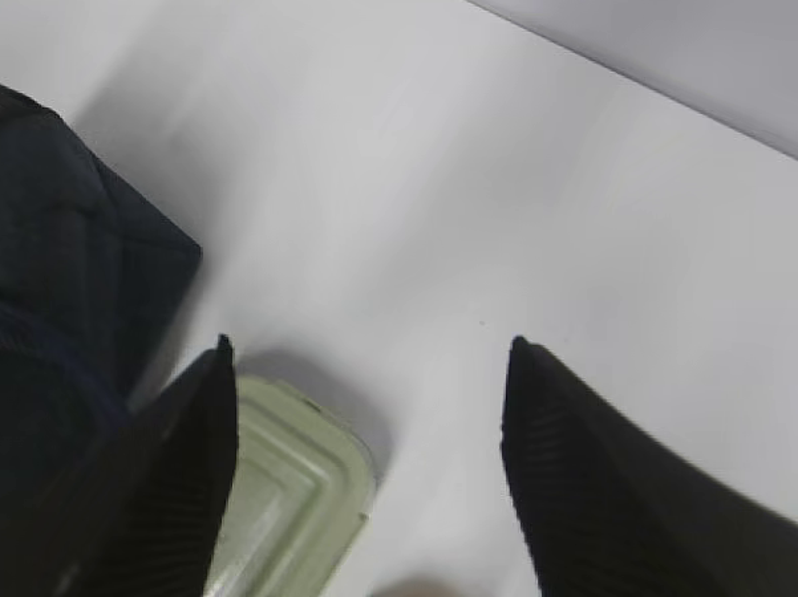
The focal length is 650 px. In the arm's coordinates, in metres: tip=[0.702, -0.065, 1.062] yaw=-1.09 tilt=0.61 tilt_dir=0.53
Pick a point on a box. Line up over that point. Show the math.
Box: at (290, 498)
Where the gripper would land: (378, 381)
Error right in the picture ≈ -0.043 m
Error up in the picture ≈ -0.054 m
Picture right, in the arm's axes = (cos(yaw), sin(yaw)) = (cos(-1.09), sin(-1.09)) = (0.462, -0.887)
Picture up, in the arm's axes = (-sin(yaw), cos(yaw)) = (0.887, 0.462)
Move = error right × picture right + error up × picture up = -0.043 × (0.462, -0.887) + (-0.054) × (0.887, 0.462) = (-0.068, 0.013) m
New position = tip + move = (0.702, -0.065) + (-0.068, 0.013) = (0.634, -0.052) m
Distance to move = √((-0.068)² + 0.013²) = 0.069 m
Lined up already (within 0.02 m)? 0.069 ≥ 0.02, so no
